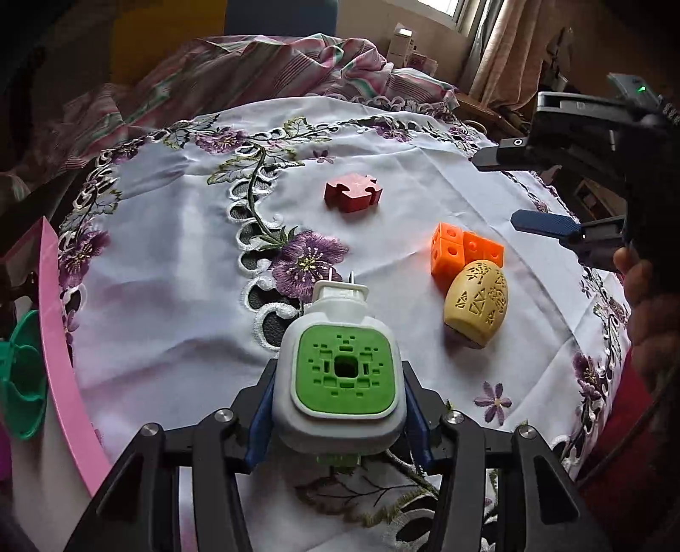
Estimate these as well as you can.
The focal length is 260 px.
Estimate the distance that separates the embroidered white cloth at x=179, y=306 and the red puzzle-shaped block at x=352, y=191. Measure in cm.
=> 15.1 cm
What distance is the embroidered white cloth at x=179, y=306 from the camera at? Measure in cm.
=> 13.0 cm
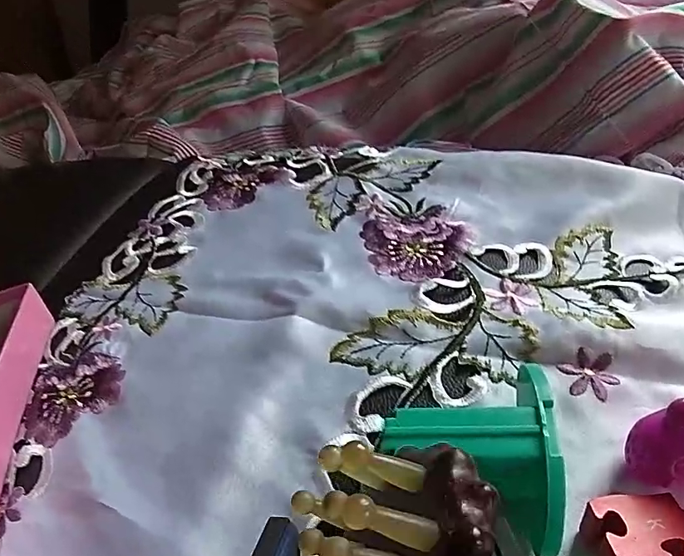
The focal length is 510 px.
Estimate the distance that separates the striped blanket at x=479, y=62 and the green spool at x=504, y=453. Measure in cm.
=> 43.7 cm
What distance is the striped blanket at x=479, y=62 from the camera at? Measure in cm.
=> 47.6 cm
